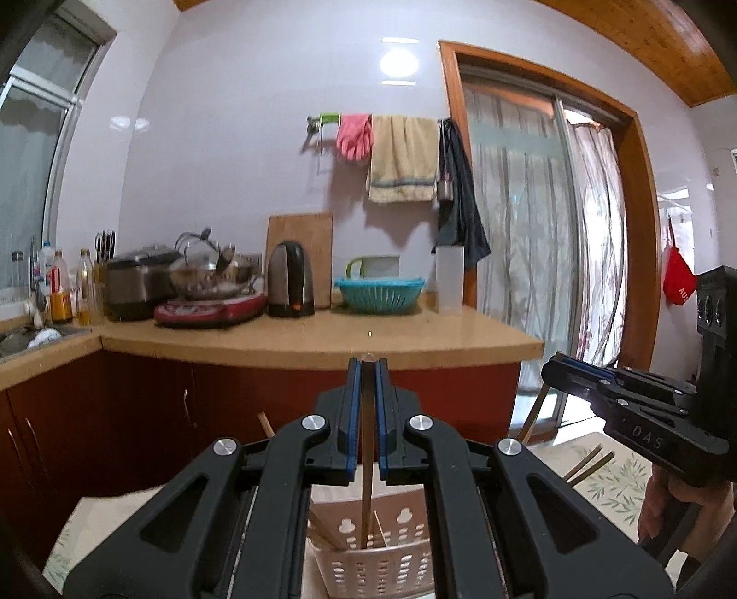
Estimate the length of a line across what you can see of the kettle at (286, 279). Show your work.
Actual span ≈ 14.2 cm
Endpoints: (266, 279), (312, 279)
Span in the image = 312 − 266 = 46 px
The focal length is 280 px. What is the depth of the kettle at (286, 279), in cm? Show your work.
Depth = focal length × actual span / span in the image = 280 × 14.2 / 46 = 86.4 cm
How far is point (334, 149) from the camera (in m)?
1.03
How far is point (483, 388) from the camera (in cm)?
55.1
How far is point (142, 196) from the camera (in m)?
1.03
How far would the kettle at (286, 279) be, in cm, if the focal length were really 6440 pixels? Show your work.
Depth = focal length × actual span / span in the image = 6440 × 14.2 / 46 = 1988.0 cm
